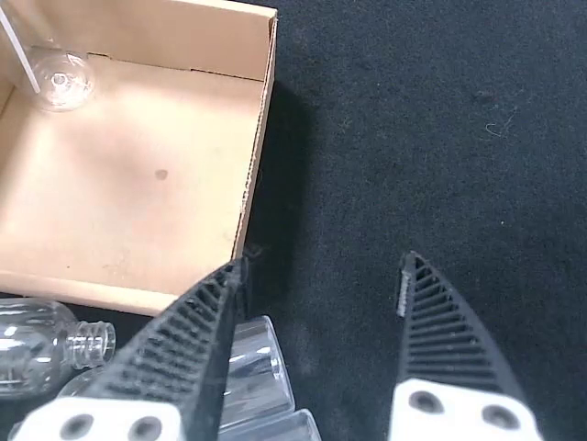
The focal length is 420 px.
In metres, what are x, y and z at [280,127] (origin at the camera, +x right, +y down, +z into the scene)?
(-0.005, -0.051, 0.243)

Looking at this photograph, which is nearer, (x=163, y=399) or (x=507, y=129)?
(x=163, y=399)

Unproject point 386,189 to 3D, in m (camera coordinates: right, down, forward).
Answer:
(0.054, -0.014, 0.230)

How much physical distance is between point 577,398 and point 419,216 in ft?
0.368

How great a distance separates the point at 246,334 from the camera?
18.4cm

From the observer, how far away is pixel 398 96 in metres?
0.251

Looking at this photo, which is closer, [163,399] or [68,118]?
[163,399]

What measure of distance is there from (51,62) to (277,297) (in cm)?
19.1

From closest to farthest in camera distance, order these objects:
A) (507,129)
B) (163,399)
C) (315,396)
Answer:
(163,399), (315,396), (507,129)

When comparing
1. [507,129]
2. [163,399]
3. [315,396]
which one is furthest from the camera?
[507,129]

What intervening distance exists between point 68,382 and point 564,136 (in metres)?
0.292

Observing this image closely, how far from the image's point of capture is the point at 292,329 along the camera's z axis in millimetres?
204

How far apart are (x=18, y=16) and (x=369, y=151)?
0.670 feet

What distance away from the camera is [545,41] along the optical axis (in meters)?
0.268

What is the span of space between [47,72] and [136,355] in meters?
0.216

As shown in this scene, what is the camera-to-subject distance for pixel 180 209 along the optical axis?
22.3 cm

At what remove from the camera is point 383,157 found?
23.7cm

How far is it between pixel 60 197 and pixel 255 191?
4.09 inches

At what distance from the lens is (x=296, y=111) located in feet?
0.810

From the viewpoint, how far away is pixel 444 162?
236mm

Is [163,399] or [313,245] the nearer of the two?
[163,399]

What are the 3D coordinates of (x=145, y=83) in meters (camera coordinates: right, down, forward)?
(-0.085, -0.079, 0.250)

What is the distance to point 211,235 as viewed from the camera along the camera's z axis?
8.59 inches
